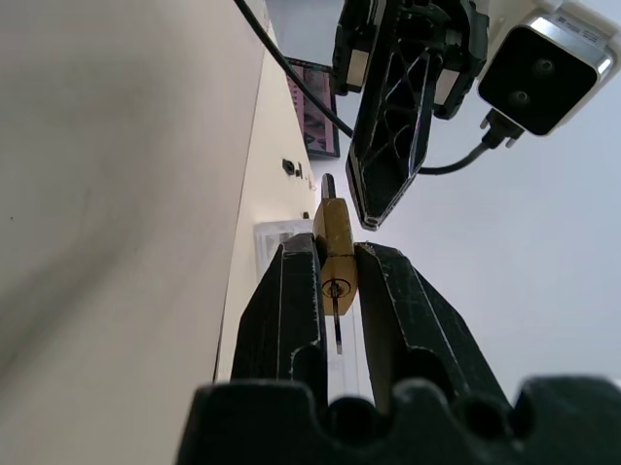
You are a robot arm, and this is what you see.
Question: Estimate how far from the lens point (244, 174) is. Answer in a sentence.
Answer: In camera coordinates, point (244, 174) has a depth of 43.5 centimeters.

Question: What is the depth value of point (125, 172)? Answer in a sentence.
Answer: The scene depth at point (125, 172) is 22.2 centimeters.

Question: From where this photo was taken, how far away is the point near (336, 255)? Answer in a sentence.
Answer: Relative to the camera, the point near (336, 255) sits at a depth of 9.7 centimeters.

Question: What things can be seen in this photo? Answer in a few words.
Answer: Black gripper fingers, a small brass-coloured object, another robot gripper, a camera-like device, cables, a pale surface

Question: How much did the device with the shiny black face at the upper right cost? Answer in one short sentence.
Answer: I can't tell its price from the photo.

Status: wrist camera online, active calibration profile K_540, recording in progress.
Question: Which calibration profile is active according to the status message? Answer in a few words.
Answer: K_540

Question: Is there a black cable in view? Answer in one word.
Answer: Yes

